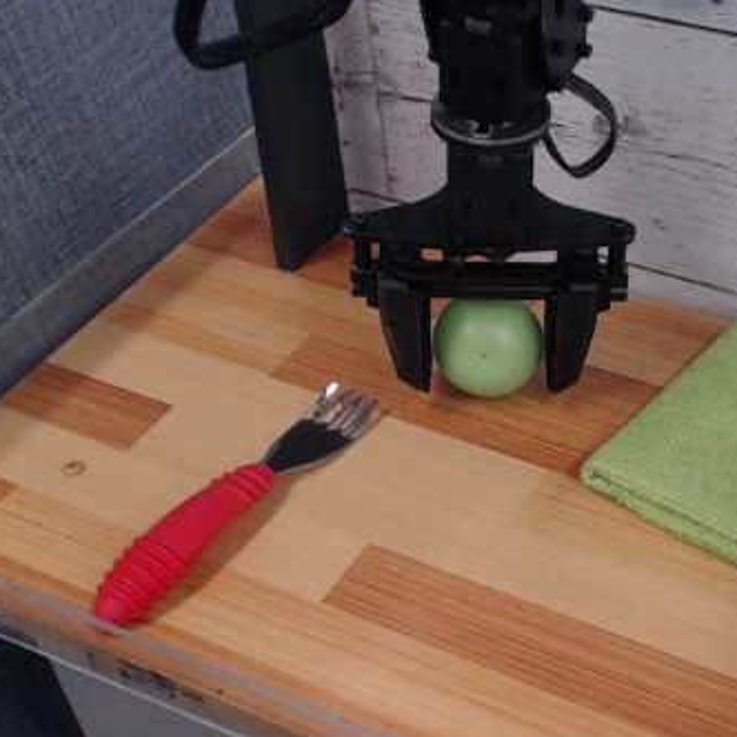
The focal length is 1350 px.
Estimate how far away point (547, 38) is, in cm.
41.3
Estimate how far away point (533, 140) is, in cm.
43.7
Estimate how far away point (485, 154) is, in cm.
43.4
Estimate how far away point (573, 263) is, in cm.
48.3
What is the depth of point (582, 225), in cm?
48.1
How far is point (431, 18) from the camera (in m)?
0.425
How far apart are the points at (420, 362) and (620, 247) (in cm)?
8.6
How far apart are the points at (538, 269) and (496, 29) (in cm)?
9.9
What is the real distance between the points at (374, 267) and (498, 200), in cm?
5.8
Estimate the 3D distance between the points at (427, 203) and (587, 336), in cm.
7.5
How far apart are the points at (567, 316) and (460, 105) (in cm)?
8.7
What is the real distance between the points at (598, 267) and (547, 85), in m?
0.080
